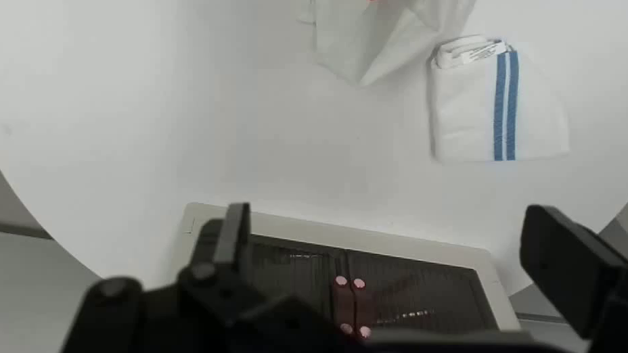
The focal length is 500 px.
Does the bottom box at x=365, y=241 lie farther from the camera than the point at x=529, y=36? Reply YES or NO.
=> YES
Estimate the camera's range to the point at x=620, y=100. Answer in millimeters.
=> 644
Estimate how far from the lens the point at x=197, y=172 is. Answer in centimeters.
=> 70.7
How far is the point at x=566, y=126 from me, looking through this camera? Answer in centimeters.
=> 61.2
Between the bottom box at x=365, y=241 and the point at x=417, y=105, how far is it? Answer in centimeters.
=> 22.5
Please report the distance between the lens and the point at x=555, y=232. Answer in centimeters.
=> 14.4
